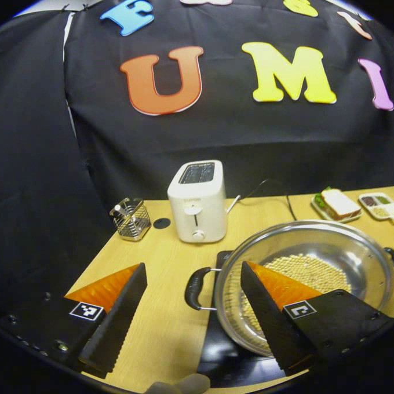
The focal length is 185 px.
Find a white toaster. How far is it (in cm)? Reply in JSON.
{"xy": [199, 200], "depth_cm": 37.7}
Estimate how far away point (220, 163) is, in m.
0.53
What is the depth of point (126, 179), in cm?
70.3
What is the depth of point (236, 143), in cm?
59.8
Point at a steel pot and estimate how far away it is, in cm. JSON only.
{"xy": [336, 249], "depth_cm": 24.3}
